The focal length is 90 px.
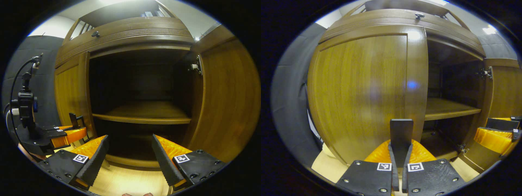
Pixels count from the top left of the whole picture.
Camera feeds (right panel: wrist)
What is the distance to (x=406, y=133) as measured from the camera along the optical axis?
9.2 centimetres

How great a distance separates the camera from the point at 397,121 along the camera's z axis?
91mm

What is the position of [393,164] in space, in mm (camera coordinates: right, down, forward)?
(0, 71, 60)

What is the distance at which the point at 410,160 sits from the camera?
64 millimetres

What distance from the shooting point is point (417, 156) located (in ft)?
0.226

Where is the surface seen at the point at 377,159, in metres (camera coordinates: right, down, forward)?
(-0.016, 0.071, 0.067)

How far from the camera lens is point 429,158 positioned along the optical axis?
0.204ft

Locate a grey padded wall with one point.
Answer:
[288, 95]

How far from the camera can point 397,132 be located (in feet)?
0.303

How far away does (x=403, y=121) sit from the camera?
0.091 metres

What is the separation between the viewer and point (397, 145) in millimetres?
93
